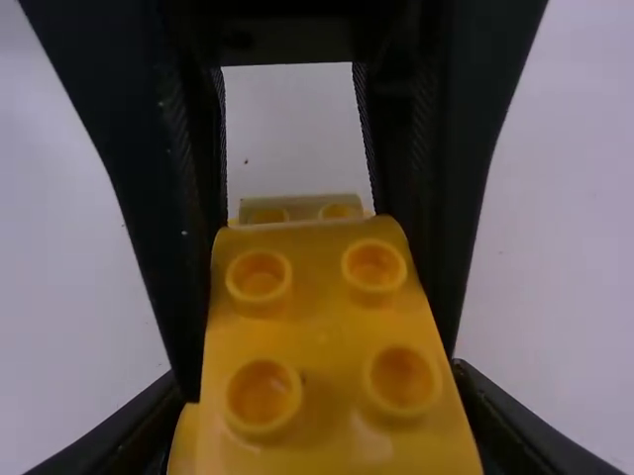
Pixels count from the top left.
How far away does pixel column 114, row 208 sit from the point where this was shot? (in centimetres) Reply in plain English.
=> It's 15.1 cm away.
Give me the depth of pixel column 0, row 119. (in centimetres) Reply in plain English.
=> Around 18.8 cm.
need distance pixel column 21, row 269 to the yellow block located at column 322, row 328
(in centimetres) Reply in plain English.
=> Best guess: 12.6 cm.
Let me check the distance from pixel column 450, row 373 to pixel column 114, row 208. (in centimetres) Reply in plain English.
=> Roughly 14.1 cm.
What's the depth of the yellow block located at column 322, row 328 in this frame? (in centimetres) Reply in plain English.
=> Its depth is about 5.8 cm.
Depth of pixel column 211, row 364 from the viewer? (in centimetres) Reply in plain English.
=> About 5.4 cm.
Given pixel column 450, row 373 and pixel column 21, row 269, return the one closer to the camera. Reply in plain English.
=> Pixel column 450, row 373, it seems.
